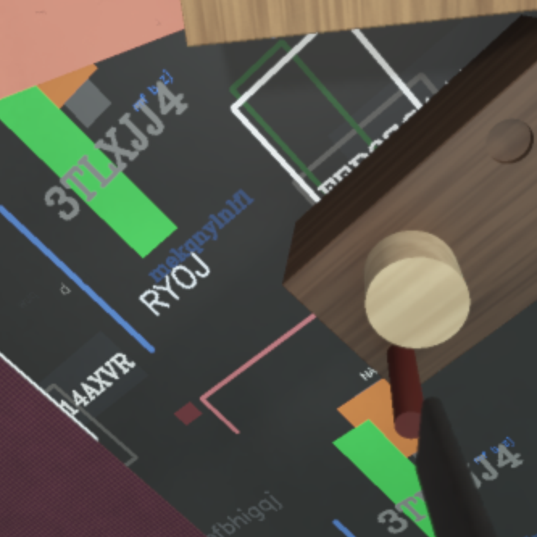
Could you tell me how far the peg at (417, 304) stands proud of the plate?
2 centimetres
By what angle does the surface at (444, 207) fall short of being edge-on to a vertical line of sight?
90°
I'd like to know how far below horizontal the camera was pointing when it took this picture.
63°
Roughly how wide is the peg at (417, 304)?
3 centimetres
